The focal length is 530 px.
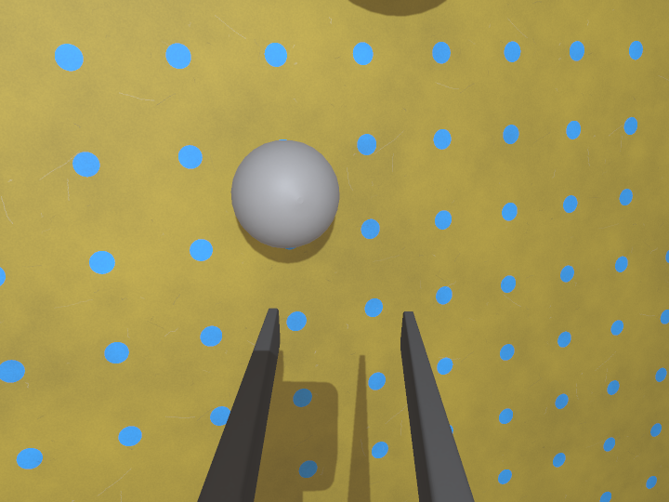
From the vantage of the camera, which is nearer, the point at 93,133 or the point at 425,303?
the point at 93,133

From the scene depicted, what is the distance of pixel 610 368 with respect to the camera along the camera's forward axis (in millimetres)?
376

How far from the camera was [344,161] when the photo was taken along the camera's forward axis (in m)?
0.28

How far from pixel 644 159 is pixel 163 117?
0.989 ft

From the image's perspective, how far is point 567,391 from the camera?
1.200ft

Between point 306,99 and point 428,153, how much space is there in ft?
0.25

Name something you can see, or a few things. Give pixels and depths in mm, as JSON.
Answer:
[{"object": "ball", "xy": [285, 193], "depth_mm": 222}]

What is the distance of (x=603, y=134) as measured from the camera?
1.092 ft

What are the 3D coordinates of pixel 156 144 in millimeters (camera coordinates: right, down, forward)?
(-83, -50, 247)

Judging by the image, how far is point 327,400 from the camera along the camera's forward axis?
30.4cm

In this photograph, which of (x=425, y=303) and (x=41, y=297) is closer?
(x=41, y=297)

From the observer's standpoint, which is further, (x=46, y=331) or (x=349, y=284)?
(x=349, y=284)

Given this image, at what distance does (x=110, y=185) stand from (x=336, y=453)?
0.20m

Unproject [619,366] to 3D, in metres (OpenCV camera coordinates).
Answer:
(0.203, 0.083, 0.378)

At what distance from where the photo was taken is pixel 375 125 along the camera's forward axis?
11.08 inches

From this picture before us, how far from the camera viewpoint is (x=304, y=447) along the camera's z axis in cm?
30.5

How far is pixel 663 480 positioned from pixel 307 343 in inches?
13.03

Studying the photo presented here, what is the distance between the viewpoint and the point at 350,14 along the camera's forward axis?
0.27 m
